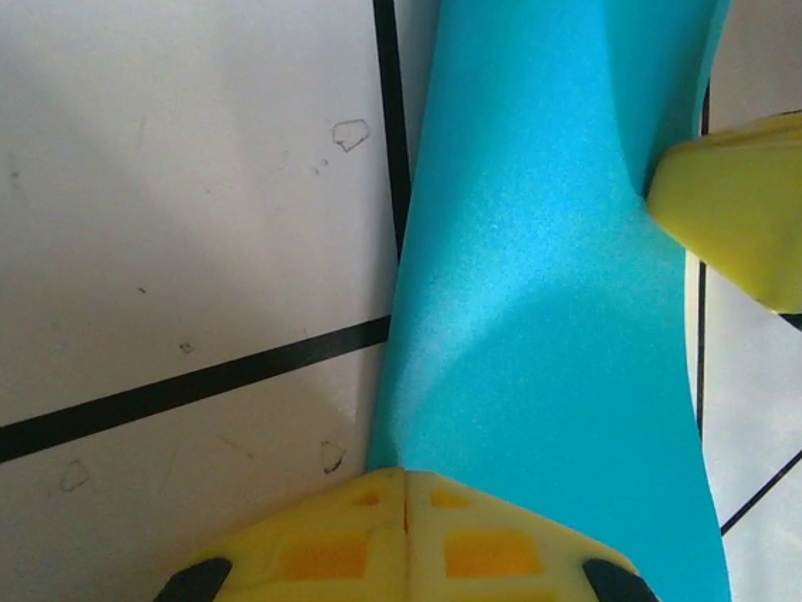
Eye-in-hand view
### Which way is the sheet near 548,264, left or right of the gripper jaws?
right

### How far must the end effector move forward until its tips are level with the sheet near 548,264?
~3.1 cm

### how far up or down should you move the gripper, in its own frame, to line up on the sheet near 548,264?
3.0 cm up

